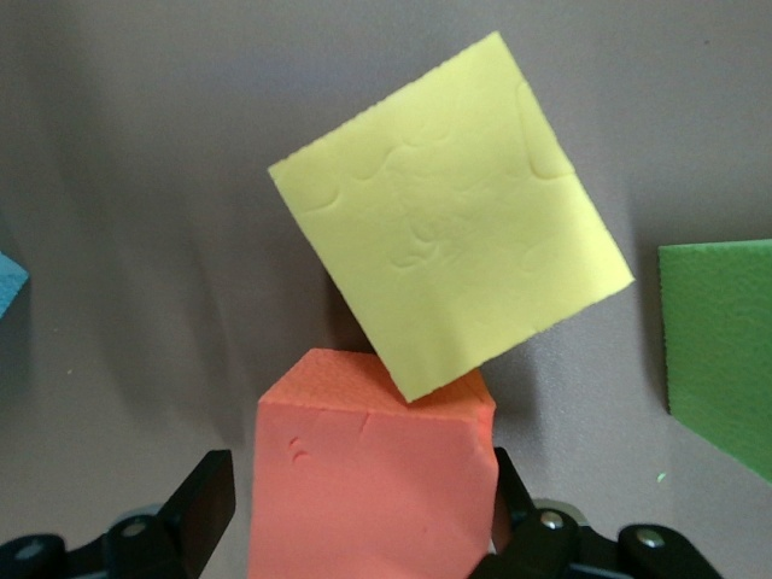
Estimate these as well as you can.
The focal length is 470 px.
Query: Is it wrong to say the light blue block at x=15, y=276 isn't to the left of the orange block at x=376, y=483?
Result: yes
Query: Which object has less sideways clearance from the picture's right border, the light blue block at x=15, y=276 or the orange block at x=376, y=483?
Result: the orange block
Query: Suppose someone stood far beyond both objects, looking straight back toward the camera. Which would be nearer to them, the light blue block at x=15, y=276 or the orange block at x=376, y=483?
Result: the light blue block
